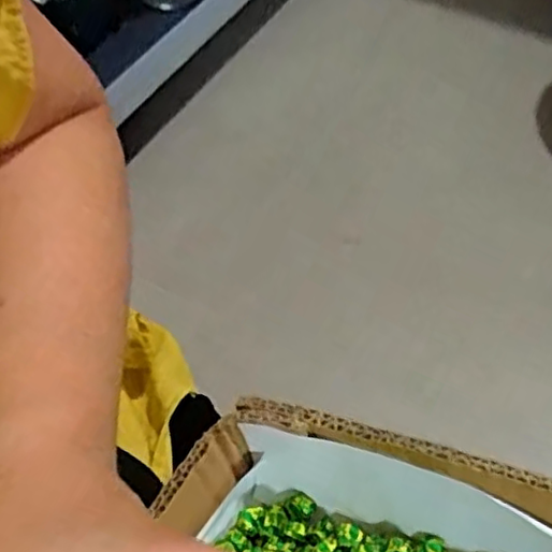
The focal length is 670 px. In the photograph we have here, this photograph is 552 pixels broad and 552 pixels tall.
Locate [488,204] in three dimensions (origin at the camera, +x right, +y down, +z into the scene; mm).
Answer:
(293, -99, 927)

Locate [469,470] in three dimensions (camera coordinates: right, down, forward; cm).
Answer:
(7.0, 6.9, 22.9)

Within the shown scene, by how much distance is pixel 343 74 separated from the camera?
1103 millimetres

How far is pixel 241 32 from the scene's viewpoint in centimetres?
119.7

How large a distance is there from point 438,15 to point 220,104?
40.4 cm

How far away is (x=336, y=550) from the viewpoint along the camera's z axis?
0.859 feet

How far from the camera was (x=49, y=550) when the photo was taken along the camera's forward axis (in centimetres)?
16.2

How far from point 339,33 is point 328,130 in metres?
0.209

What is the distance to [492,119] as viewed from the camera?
98.9cm

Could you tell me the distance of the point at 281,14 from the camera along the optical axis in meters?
1.188

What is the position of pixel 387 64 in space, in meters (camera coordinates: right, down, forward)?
(0.179, -0.317, 1.107)

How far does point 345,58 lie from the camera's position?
1.121m

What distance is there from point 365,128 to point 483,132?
0.169m

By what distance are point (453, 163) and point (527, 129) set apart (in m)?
0.123

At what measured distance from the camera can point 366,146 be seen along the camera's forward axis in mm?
999

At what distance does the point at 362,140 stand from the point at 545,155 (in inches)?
10.19

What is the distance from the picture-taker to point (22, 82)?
20.9 cm

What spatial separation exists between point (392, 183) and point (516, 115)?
213mm
